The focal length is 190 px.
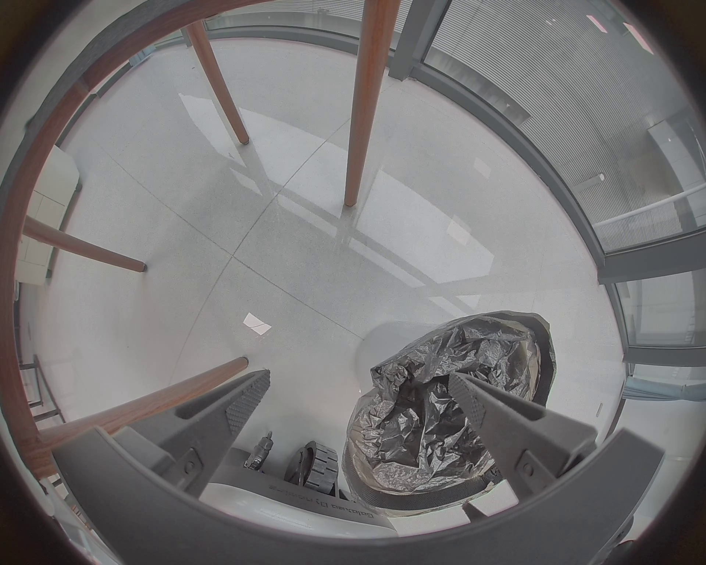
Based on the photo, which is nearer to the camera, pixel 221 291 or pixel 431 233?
pixel 221 291

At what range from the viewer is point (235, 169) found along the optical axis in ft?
1.304

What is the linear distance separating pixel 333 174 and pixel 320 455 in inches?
24.04

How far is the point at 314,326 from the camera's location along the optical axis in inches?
15.34

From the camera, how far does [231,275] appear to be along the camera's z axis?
0.376m

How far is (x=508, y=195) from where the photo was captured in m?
0.503

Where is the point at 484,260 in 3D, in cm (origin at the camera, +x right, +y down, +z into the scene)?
(36.3, -5.9, 46.0)

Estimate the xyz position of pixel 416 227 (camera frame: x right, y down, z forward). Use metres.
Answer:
(0.155, -0.133, 0.441)

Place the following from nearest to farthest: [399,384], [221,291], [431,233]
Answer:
[399,384] < [221,291] < [431,233]

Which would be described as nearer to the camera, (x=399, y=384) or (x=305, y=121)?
(x=399, y=384)

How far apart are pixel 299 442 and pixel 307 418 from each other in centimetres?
7.3

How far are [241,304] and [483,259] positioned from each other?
2.008 feet

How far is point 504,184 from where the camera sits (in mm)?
506

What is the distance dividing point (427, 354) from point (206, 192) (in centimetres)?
57.1

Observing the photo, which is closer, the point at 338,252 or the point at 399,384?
the point at 399,384

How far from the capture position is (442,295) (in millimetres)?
433

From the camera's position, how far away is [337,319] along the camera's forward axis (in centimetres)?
39.7

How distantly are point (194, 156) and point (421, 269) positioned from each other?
69.8cm

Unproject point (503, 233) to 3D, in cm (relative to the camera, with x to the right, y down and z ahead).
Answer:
(46.2, -15.1, 48.1)

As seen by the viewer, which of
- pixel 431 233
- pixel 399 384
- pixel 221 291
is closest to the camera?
pixel 399 384

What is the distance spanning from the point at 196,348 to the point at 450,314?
60.3 cm

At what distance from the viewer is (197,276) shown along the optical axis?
364 millimetres

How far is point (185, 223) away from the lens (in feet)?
1.210
